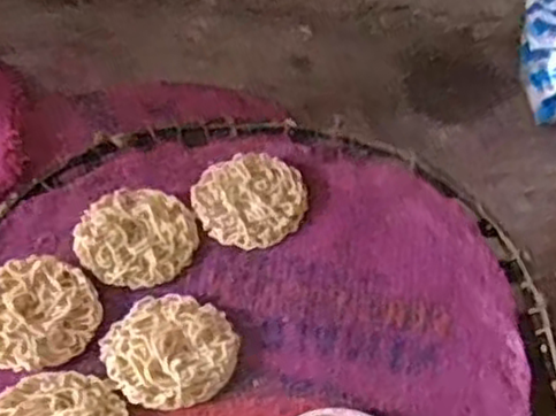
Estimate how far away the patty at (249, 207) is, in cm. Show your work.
Opposite edges: (190, 201), (308, 201)
Actual size ~ 8.2 cm
Size in pixels = 308 - 190 = 118 px
Focal length ~ 820 px
Depth = focal length * actual size / size in pixels = 820 * 8.2 / 118 = 57.0 cm
